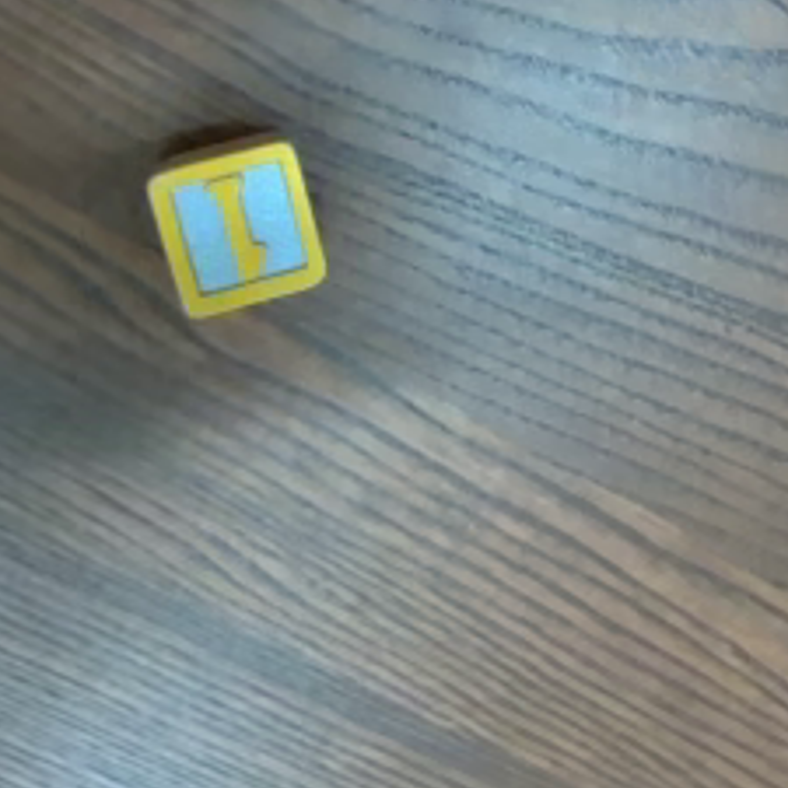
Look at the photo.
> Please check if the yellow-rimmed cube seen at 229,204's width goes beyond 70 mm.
no
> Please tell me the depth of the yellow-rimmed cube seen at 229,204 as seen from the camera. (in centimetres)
approx. 22.5 cm
